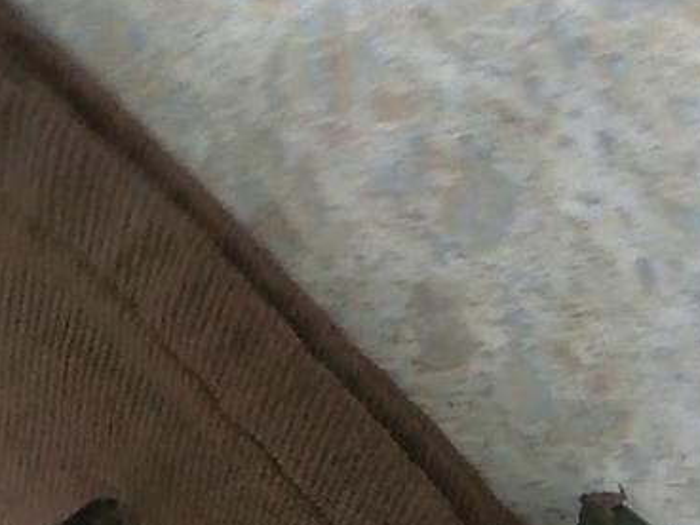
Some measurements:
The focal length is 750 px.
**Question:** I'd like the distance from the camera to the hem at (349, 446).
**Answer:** roughly 9.5 centimeters

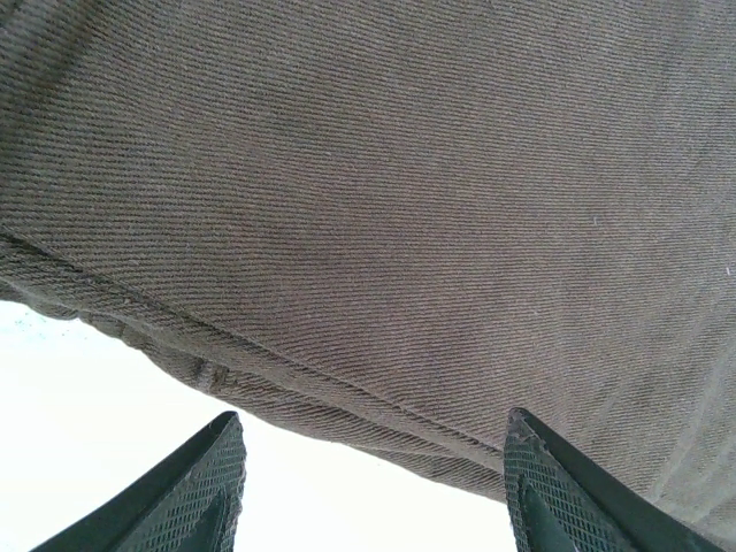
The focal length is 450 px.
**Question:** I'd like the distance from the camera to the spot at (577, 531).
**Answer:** roughly 6.2 centimeters

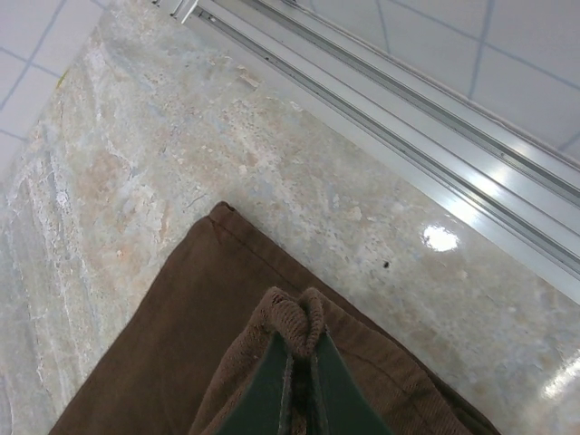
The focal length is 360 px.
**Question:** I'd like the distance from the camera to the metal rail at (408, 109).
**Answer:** roughly 25.1 centimeters

